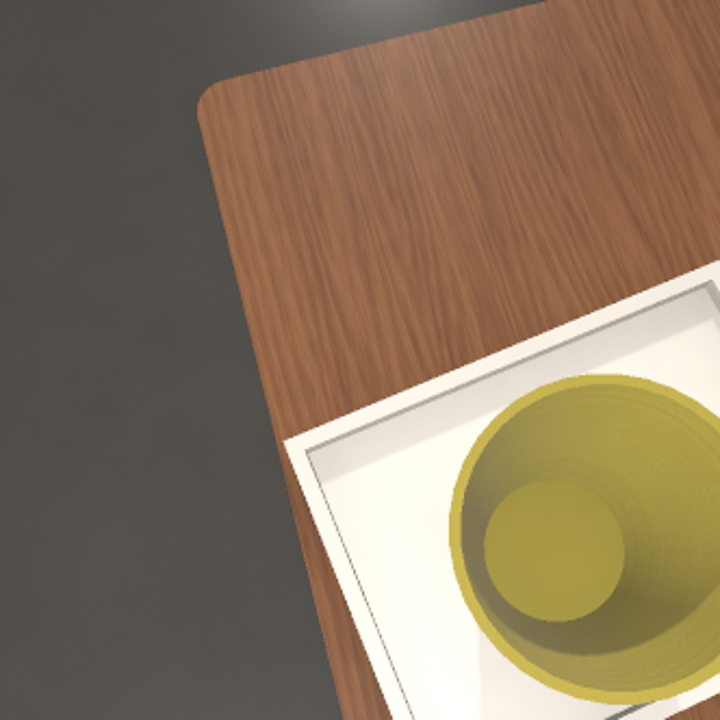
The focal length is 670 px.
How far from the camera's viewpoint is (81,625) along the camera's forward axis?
0.867 ft

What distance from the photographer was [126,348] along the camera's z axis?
0.989 feet

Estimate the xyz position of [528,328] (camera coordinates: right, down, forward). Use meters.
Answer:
(0.072, -0.012, 0.283)

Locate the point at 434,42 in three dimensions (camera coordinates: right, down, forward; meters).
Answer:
(0.037, -0.147, 0.335)

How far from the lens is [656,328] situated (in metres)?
0.274

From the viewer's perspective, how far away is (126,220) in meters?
0.322

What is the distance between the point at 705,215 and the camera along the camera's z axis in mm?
292

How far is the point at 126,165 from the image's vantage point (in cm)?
33.1

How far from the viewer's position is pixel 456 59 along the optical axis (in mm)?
331

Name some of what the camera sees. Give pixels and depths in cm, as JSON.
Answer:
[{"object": "cup", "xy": [614, 538], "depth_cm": 24.4}, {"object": "tray", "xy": [415, 601], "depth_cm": 24.8}]

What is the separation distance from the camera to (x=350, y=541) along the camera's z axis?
0.849 ft

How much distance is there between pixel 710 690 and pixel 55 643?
24.8cm
